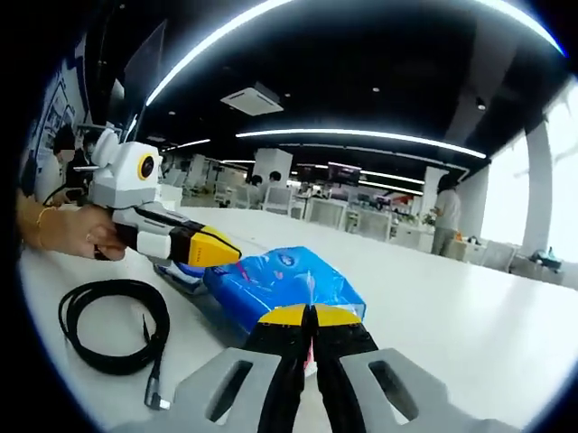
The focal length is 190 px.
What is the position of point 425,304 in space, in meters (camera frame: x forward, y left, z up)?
(0.267, -0.212, -0.150)

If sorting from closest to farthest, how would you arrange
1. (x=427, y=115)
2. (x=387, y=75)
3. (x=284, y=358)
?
1. (x=284, y=358)
2. (x=387, y=75)
3. (x=427, y=115)

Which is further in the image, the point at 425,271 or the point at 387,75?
the point at 387,75

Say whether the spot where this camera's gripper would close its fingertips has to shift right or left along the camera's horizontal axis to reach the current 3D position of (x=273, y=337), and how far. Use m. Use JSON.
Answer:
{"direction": "left", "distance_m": 0.026}

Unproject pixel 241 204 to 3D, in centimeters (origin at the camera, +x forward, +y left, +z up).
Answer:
(384.1, 133.5, 32.4)

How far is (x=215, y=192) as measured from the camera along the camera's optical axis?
4958mm

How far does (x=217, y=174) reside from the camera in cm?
506.1

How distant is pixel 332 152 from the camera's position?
558.1cm

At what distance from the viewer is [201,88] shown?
285.4cm

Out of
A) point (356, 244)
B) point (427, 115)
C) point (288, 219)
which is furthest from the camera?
point (427, 115)

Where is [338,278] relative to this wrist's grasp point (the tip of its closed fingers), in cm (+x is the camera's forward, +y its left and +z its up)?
(3.9, -1.8, 0.3)

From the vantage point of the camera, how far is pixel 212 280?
0.509 ft

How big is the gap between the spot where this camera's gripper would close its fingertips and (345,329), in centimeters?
5.0

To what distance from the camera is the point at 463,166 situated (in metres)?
4.040

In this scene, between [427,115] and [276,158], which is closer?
[427,115]

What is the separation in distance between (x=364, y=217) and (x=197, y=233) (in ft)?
8.717

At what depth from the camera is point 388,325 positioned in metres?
0.206

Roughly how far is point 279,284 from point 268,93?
378.5cm

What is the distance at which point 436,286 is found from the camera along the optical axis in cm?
35.7

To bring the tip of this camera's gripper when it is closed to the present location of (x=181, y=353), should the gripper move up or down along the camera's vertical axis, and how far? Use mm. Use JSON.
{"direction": "down", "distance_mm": 54}

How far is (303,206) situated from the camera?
4010mm

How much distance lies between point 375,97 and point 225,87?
286.3cm

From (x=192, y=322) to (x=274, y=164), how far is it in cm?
550.0

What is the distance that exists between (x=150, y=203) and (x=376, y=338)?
0.992 ft

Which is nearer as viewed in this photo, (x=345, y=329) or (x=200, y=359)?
(x=345, y=329)

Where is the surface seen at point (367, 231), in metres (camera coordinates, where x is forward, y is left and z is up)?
(2.648, -0.876, -0.165)

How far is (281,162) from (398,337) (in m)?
5.570
